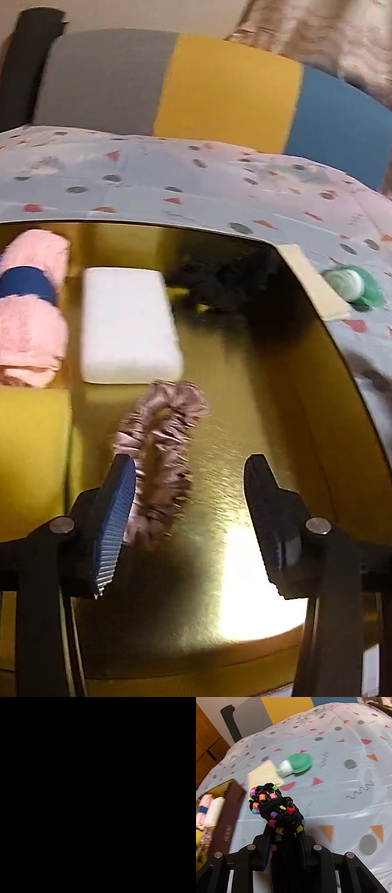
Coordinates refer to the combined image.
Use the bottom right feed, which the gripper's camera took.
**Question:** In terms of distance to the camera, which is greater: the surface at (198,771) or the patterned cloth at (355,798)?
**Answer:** The surface at (198,771)

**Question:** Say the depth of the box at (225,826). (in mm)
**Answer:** 187 millimeters

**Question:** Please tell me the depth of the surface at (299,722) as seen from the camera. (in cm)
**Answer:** 56.4 centimeters

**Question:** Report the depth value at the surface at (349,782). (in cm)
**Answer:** 19.5 centimeters

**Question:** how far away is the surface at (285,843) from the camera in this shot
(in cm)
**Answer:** 9.6 centimeters

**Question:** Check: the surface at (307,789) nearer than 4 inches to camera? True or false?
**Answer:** False

